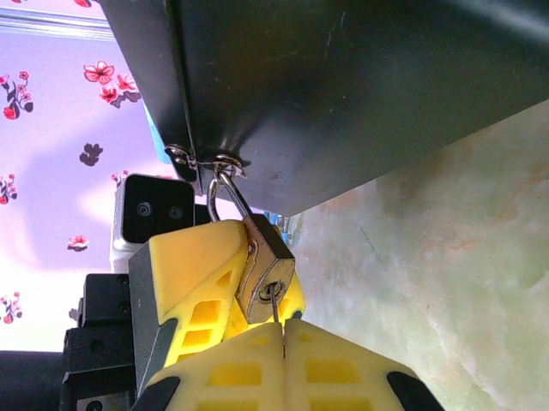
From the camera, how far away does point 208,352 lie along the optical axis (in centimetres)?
7.3

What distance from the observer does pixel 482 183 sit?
13.2cm

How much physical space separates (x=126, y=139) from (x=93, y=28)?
27.2 centimetres

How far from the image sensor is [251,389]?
60 millimetres

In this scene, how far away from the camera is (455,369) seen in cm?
14.5

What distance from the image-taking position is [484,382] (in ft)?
0.426

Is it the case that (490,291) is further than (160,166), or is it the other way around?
(160,166)

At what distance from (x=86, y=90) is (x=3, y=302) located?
51.6 cm

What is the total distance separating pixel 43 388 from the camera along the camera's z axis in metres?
0.176

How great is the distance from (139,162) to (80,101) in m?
0.199

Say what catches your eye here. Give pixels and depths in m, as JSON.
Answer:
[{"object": "padlock", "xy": [267, 277], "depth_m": 0.105}, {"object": "key", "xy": [273, 301], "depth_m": 0.113}]

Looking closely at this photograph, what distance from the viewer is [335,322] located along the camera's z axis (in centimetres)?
28.7

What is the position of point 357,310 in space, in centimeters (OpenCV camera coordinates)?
(5.9, 7.7, 24.6)

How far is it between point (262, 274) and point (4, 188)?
886 mm

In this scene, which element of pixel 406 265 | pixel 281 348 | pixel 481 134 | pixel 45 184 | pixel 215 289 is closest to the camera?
pixel 281 348

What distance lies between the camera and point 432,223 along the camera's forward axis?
162 millimetres

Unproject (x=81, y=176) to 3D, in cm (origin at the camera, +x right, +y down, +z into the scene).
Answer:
(-46.0, -6.9, 77.8)

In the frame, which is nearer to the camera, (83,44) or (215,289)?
(215,289)
